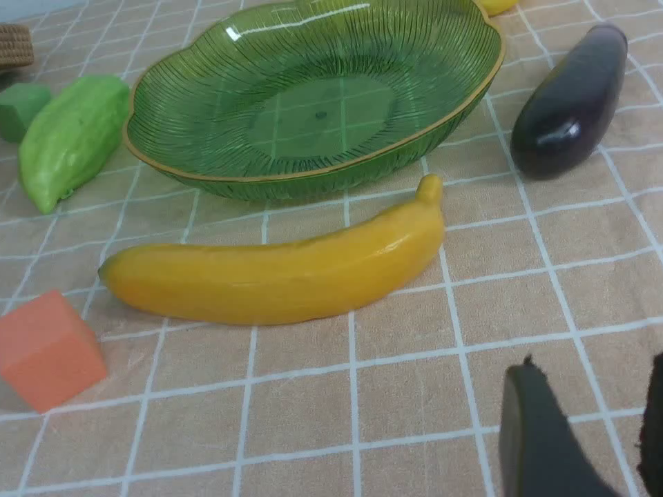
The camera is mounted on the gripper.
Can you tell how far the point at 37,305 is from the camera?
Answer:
Depth: 30.0 centimeters.
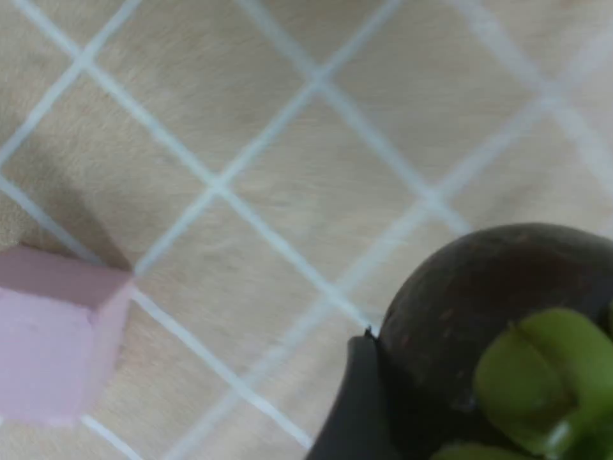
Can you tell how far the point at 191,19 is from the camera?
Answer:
Depth: 15.5 centimeters.
